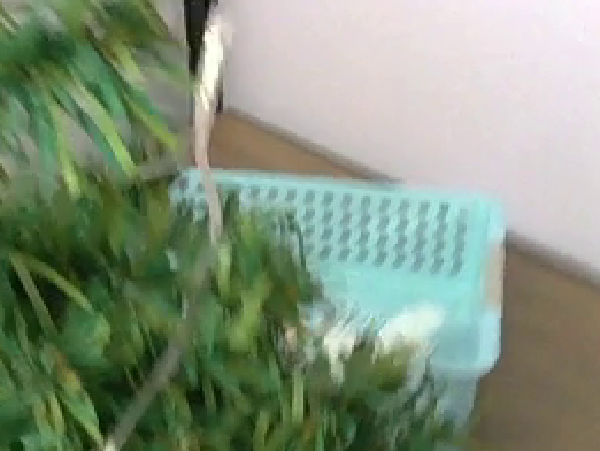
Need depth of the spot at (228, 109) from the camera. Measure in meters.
1.074 meters
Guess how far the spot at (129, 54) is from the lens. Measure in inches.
5.2 inches
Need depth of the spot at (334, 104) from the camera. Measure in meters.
0.938 meters
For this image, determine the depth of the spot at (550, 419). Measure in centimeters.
60.9 centimeters
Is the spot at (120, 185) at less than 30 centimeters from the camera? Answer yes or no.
yes
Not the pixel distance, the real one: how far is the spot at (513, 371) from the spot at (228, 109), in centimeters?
54.2 centimeters
